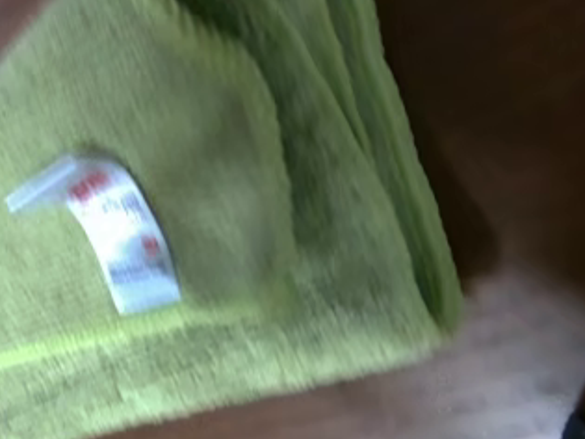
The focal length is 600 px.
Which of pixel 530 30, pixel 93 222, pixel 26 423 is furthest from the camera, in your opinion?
pixel 26 423

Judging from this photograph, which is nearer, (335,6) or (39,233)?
(335,6)

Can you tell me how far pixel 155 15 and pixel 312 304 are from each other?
0.171ft

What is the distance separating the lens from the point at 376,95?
0.100m

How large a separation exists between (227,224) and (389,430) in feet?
0.168

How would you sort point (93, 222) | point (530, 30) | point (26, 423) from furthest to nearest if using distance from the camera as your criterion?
point (26, 423), point (93, 222), point (530, 30)

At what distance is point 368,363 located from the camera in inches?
3.96

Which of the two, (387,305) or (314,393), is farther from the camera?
(314,393)

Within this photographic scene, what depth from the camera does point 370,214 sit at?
9.5 cm

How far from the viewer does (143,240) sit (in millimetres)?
115

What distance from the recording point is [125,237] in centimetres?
11.6

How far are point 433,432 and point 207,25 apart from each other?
0.266 feet

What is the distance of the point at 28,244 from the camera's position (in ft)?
0.430

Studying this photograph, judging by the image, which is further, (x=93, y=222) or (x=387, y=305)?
(x=93, y=222)

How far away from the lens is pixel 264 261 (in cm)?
10.2

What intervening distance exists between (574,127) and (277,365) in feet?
0.207

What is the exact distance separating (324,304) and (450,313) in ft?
0.067

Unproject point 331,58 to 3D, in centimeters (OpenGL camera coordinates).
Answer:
(0.6, 2.5, -9.6)

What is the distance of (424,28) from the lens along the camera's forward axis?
0.101 m

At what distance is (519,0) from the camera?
93 mm

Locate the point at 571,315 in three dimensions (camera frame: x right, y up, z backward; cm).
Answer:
(4.3, -1.5, -9.5)

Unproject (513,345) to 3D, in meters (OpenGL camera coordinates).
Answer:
(0.037, -0.021, -0.101)

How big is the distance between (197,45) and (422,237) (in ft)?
0.151
